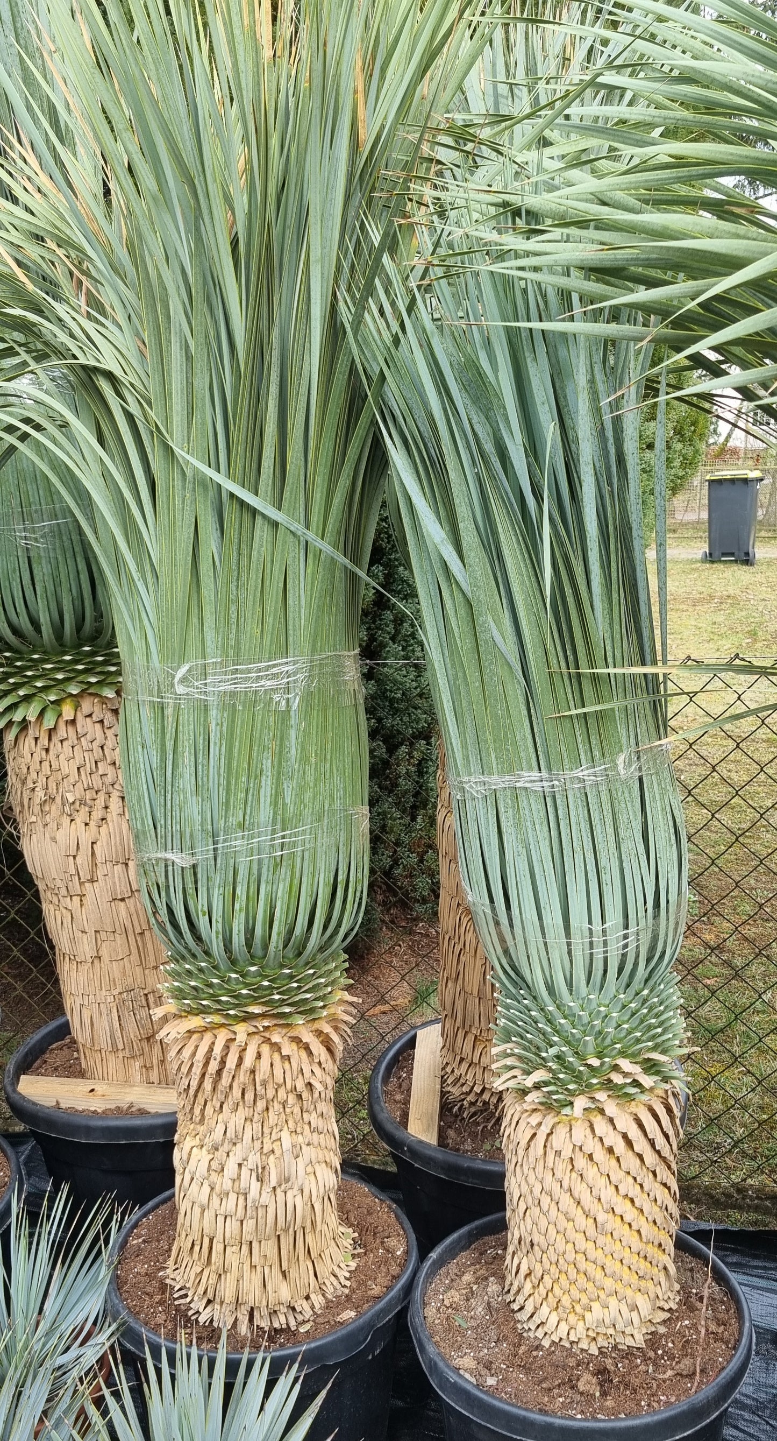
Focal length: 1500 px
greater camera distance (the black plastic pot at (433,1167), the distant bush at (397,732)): the distant bush
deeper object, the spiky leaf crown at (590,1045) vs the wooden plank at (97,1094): the wooden plank
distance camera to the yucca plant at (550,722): 6.6ft
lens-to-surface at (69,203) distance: 7.0ft
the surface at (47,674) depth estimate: 8.7ft
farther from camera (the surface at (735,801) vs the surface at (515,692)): the surface at (735,801)
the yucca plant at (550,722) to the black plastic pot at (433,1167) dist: 3.1ft
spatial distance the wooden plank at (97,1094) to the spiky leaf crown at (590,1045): 3.6ft
